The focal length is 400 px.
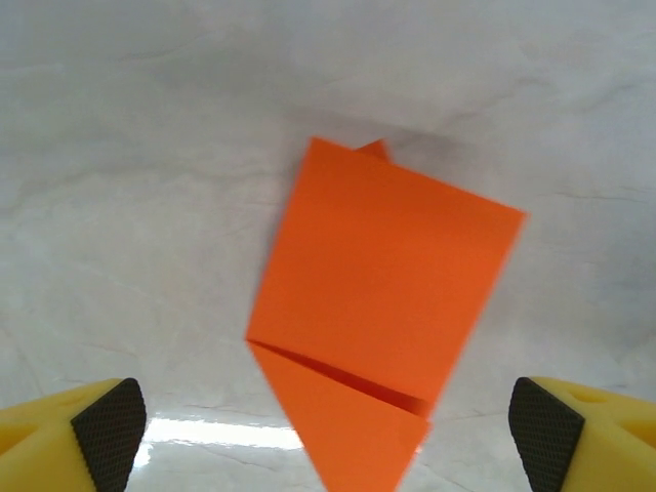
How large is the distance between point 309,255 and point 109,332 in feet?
0.308

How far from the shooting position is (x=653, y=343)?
24.3 centimetres

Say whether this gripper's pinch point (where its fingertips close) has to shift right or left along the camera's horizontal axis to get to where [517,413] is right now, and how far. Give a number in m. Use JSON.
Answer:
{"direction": "right", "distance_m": 0.044}

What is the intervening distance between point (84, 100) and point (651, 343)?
1.085 feet

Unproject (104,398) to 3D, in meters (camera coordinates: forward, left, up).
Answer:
(0.079, 0.043, -0.030)

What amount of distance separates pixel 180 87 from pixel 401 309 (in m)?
0.135

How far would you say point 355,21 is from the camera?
18.4 cm

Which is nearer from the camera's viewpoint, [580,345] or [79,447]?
[79,447]

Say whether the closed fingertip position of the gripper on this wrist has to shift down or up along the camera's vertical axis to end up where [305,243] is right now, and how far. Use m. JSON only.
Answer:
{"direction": "up", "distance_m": 0.037}

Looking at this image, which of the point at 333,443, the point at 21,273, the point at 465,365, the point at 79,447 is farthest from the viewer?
the point at 465,365

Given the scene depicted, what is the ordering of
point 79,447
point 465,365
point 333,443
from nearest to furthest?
point 79,447 → point 333,443 → point 465,365

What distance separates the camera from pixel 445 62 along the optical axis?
7.69 inches

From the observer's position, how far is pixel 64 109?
0.533 ft

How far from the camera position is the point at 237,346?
188mm

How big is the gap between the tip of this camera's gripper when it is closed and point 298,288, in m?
0.092

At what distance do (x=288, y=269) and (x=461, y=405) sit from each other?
124mm

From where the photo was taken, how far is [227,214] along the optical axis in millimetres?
181

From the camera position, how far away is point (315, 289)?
0.181 metres

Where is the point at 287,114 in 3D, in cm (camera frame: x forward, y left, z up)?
(18.2, 1.6, 6.0)

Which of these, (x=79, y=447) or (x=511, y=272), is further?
(x=511, y=272)

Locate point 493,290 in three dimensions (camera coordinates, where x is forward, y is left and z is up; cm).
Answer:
(21.5, -9.2, -2.3)

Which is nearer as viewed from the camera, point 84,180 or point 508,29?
point 84,180

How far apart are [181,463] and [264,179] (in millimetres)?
138

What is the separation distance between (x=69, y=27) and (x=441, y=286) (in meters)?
0.186

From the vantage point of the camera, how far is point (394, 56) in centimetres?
19.0

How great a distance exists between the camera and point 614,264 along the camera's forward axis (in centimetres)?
23.0

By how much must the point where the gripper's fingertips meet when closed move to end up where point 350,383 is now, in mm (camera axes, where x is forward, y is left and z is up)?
(93, -12, -28)
